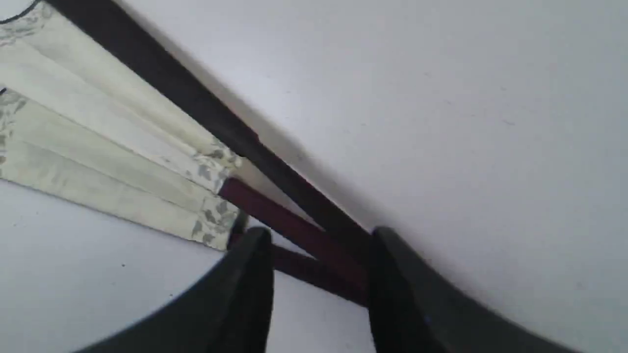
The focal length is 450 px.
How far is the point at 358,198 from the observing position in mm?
193

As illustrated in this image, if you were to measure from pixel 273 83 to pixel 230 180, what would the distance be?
5.3 centimetres

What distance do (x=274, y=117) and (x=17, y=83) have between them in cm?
18.9

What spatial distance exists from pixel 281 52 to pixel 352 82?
40mm

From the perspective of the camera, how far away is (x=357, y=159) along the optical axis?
7.71 inches

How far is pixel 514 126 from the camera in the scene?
17.4cm

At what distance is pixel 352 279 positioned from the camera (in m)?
0.186

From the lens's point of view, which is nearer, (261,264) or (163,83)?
(261,264)

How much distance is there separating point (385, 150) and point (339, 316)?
0.073 m

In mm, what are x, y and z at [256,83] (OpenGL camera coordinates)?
(-30, 33, -220)

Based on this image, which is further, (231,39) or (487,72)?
(231,39)

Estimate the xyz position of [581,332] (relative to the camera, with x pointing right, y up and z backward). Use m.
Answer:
(0.092, -0.063, -0.156)

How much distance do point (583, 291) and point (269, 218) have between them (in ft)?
0.398

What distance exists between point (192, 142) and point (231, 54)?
0.049 metres

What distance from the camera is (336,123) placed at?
20.2cm

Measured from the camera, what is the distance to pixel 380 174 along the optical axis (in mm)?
191

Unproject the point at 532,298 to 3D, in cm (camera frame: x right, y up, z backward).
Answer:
(7.8, -5.4, -16.4)

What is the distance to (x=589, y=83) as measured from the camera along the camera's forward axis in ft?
0.546

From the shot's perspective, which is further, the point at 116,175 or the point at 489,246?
the point at 116,175

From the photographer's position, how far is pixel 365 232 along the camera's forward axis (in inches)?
7.43

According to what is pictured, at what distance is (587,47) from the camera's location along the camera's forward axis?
6.62 inches

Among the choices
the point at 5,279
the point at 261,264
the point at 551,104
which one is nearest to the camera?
the point at 261,264

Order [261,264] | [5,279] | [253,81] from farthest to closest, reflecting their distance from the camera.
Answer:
[5,279]
[253,81]
[261,264]
